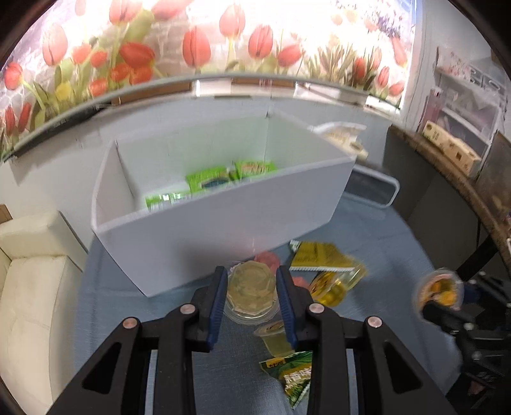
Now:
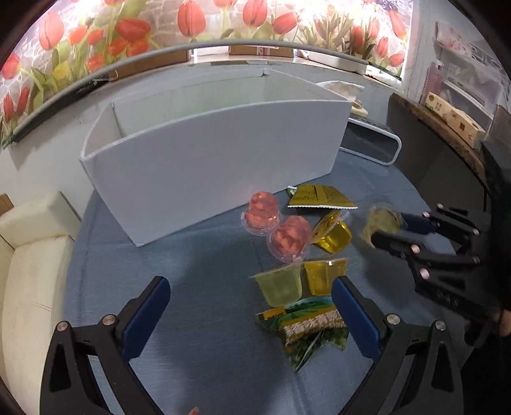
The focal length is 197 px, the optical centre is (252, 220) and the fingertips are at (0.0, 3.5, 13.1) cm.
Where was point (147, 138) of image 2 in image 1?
[158, 216]
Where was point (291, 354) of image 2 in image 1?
[289, 396]
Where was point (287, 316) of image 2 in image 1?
[286, 366]
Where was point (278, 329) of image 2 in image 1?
[279, 377]
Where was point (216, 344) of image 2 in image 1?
[224, 386]
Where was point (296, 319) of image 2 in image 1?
[294, 368]
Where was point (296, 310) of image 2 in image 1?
[294, 359]
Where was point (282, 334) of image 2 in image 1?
[282, 380]
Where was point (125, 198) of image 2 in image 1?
[137, 262]
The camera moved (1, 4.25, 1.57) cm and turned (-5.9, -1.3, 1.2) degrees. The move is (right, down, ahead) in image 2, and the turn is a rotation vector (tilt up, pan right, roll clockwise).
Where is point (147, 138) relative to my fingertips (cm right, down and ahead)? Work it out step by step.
Same point in image 1: (158, 216)
Lens distortion: too large to triangulate
Depth by eye: about 11.7 cm
Right of the camera: about -7.4 cm
Down from the camera: about -5.9 cm
Offset = (right, down, depth) - fingertips = (-7.4, -5.9, 11.7) - (0.0, 3.5, 13.1) = (-7.4, -9.4, -1.4) cm
Between the fingers? no
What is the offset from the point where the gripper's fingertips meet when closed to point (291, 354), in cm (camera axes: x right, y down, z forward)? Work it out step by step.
Same point in image 1: (289, 396)
Lens distortion: too large to triangulate
Depth by eye: about 11.2 cm
Right of the camera: about 2.7 cm
Down from the camera: about 9.3 cm
Offset = (right, down, depth) - fingertips = (2.7, 9.3, 11.2) - (0.0, 3.5, 13.1) = (2.7, 5.8, -1.9) cm
Between the fingers? no
